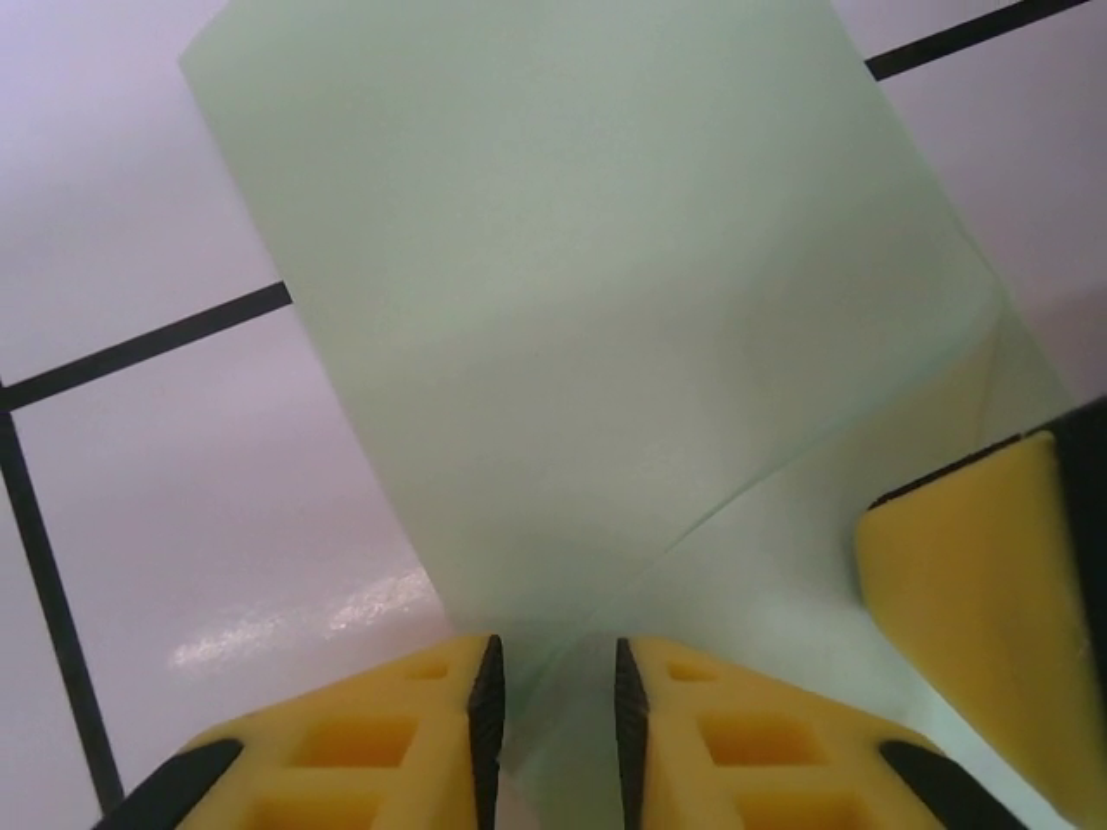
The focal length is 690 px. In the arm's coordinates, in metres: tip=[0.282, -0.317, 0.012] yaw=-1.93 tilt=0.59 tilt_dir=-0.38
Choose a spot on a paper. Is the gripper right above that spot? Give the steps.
Paper: at (632, 272)
Spot straight below the gripper: (560, 661)
Gap right in the picture ≈ 0.011 m
Gap up in the picture ≈ 0.057 m
Picture right, in the arm's axes = (cos(yaw), sin(yaw)) = (cos(-1.93), sin(-1.93)) = (-0.352, -0.936)
Picture up, in the arm's axes = (-sin(yaw), cos(yaw)) = (0.936, -0.352)
Move = gap right · picture right + gap up · picture up = 0.011 · (-0.352, -0.936) + 0.057 · (0.936, -0.352) = (0.049, -0.030) m
Goal = tip + move = (0.282, -0.317) + (0.049, -0.030) = (0.331, -0.347) m
Distance to move = √(0.049² + (-0.030)²) = 0.057 m
Lined up (within 0.02 m)? 0.057 ≥ 0.02, so no
